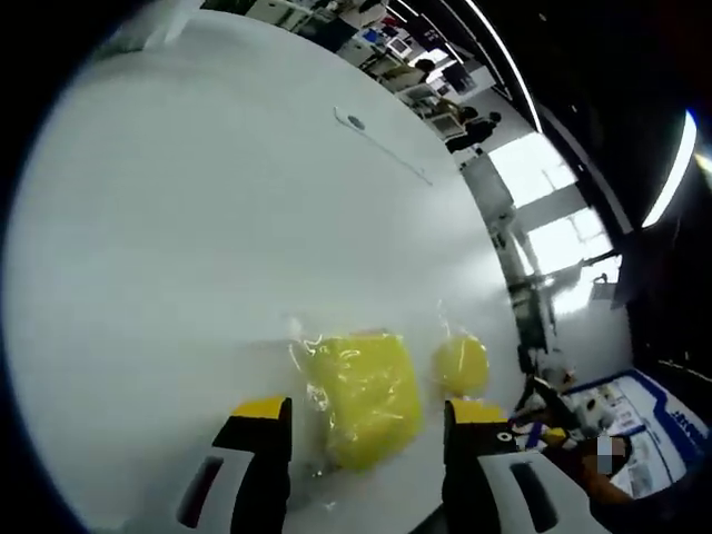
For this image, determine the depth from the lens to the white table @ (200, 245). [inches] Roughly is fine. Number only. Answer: 5
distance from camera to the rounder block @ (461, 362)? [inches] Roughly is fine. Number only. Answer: 10
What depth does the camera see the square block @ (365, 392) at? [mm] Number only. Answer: 139
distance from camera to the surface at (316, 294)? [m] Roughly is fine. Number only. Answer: 0.18
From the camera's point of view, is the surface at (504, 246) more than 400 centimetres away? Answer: No.
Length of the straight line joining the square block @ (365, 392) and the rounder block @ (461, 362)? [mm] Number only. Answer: 151
